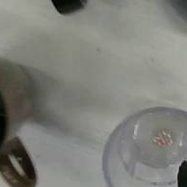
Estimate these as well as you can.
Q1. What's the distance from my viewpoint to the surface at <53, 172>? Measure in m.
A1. Approximately 0.291m.

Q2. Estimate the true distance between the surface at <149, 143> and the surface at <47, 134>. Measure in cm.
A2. Approximately 7.7cm.

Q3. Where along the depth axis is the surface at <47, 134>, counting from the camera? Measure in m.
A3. Approximately 0.287m.

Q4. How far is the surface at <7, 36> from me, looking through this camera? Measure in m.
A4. Approximately 0.280m.

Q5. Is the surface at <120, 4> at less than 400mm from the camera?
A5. Yes.

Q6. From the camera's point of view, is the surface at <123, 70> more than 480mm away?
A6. No.

